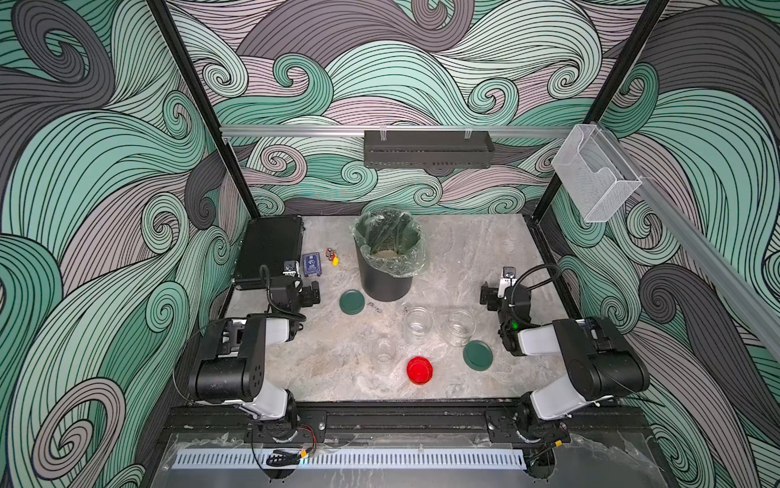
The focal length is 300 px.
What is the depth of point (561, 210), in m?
1.122
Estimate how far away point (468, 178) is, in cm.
114.7
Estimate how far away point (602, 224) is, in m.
0.917
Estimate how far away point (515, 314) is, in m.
0.720
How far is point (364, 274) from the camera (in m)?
0.948
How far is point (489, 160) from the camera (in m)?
0.927
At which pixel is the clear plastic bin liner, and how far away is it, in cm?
(392, 242), 100.9 cm
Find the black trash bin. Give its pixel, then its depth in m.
(378, 284), 0.960 m
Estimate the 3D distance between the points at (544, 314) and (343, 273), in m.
0.689
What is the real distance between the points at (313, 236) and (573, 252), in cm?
96.6
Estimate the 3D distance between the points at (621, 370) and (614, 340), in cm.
5.1
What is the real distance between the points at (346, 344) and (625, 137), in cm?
100.0
